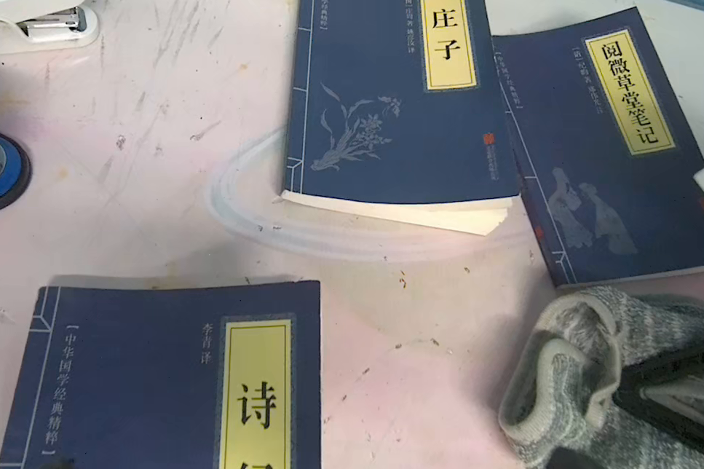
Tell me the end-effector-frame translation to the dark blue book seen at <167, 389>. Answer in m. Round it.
Left: 0.06 m, down: 0.08 m, forward: 0.09 m
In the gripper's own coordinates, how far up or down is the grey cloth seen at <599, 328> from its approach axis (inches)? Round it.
Down: 3 in
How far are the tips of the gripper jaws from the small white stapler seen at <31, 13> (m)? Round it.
0.27 m
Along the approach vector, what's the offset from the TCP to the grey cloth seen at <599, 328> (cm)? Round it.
13 cm
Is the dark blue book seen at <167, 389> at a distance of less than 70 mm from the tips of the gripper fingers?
No
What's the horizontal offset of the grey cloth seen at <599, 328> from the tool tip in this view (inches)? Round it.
Right: 6 in
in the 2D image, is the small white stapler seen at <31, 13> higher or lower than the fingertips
Higher
